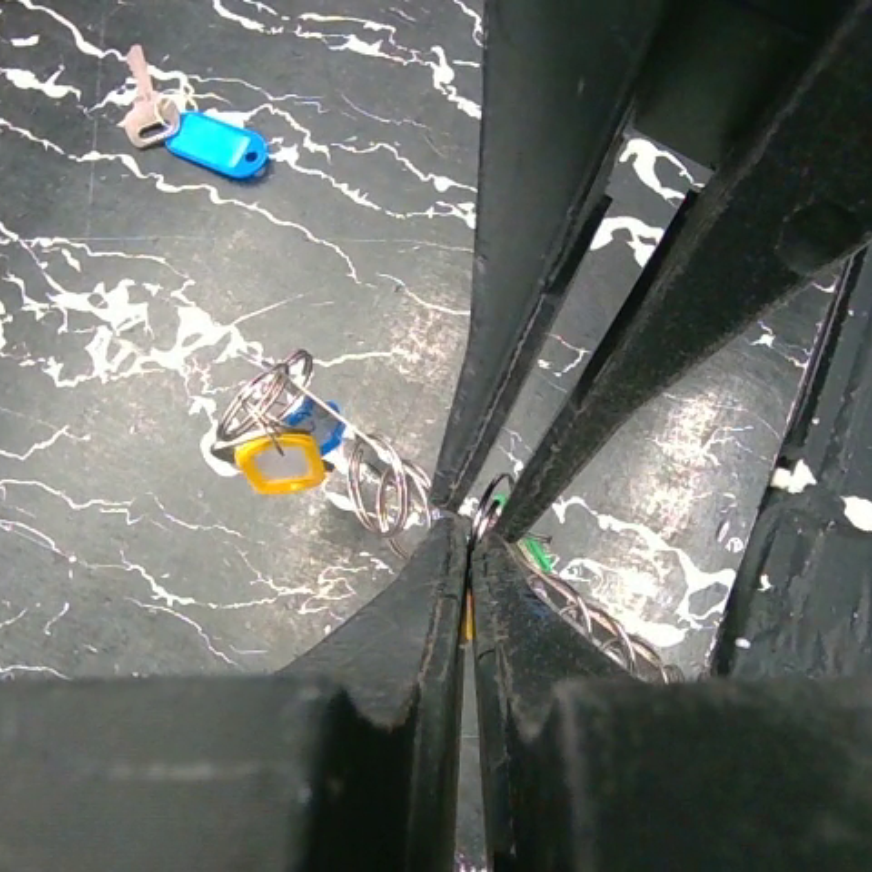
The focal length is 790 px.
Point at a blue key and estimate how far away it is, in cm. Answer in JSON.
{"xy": [229, 149], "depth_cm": 33.7}
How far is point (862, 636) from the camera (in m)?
0.310
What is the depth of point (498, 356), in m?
0.116
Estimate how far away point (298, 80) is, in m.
0.354
